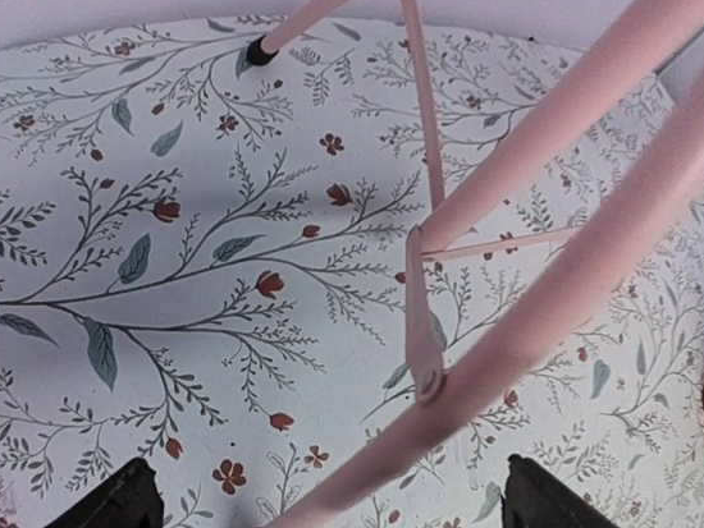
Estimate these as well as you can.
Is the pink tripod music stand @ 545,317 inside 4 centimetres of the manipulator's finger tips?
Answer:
No
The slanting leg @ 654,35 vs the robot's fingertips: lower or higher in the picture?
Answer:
Higher
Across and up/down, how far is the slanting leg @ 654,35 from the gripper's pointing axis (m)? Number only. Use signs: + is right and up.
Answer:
[0.091, 0.108]
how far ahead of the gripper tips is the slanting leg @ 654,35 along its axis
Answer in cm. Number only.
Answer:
4.5
